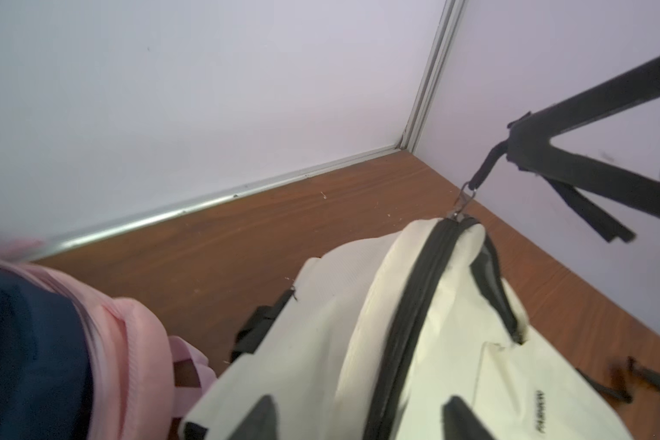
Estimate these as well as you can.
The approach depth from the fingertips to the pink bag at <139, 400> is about 7.2 centimetres.
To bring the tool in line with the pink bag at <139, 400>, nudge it left.
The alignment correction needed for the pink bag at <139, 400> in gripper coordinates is 15.9 centimetres left and 11.8 centimetres down.
